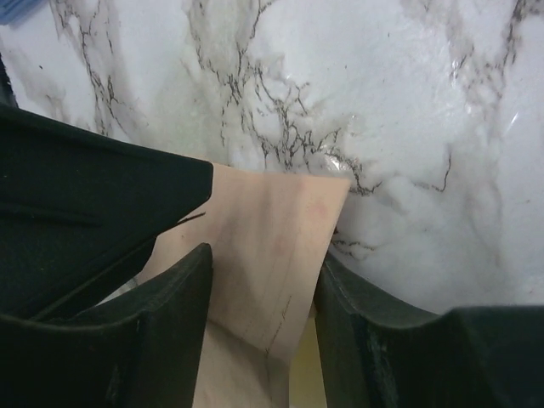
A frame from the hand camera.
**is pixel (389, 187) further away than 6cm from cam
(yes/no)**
Yes.

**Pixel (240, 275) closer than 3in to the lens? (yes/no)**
No.

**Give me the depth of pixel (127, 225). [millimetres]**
The depth is 89mm.

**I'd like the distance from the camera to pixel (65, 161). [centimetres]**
9cm from the camera.

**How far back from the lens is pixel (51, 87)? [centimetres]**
It's about 23cm away.

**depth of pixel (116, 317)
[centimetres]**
I'd estimate 7cm.

